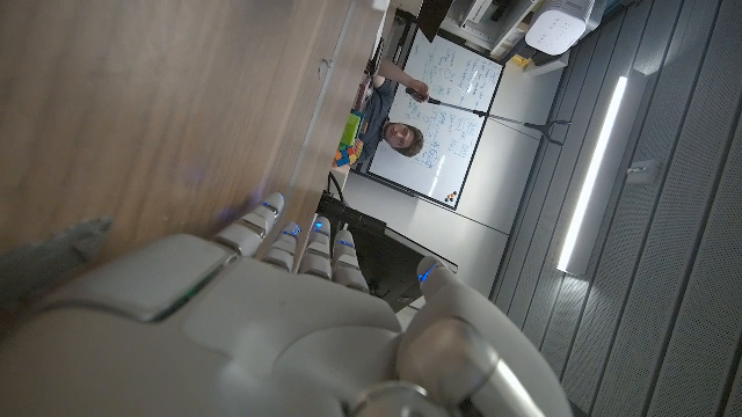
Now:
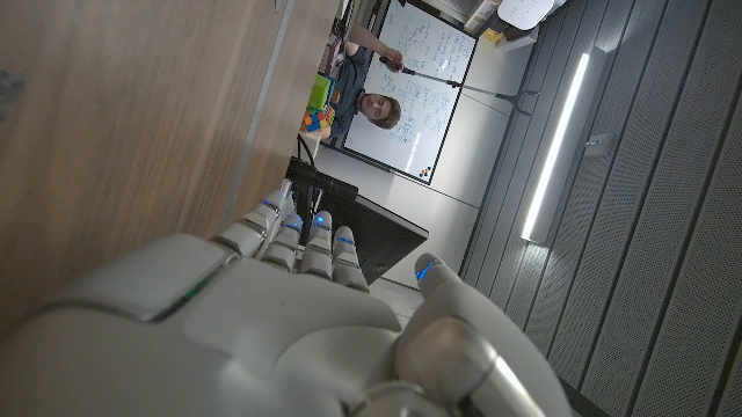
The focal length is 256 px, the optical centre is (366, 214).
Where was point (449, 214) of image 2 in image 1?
[476, 241]
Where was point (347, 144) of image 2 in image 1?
[371, 169]
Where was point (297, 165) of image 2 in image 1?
[327, 200]
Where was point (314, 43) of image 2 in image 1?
[351, 83]
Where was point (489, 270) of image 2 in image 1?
[521, 303]
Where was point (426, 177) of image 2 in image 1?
[451, 203]
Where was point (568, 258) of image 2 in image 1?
[613, 294]
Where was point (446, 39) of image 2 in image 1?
[472, 67]
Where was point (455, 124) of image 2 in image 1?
[481, 149]
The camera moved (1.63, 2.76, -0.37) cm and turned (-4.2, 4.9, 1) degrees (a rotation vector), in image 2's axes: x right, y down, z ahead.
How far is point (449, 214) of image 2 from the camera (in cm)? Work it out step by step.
Match in image 1: (476, 241)
Lens distortion: small
Without the rotation = (476, 241) rotated by (4.2, -4.9, -1) degrees = (451, 220)
Shift in y = 220 - 214 = 6 px, too small to triangulate
Depth ≈ 238.4 cm
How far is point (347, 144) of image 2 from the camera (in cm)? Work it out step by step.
Match in image 1: (371, 169)
Lens distortion: small
Without the rotation = (371, 169) rotated by (4.2, -4.9, -1) degrees = (348, 149)
Shift in y = 149 - 144 = 5 px, too small to triangulate
Depth ≈ 198.9 cm
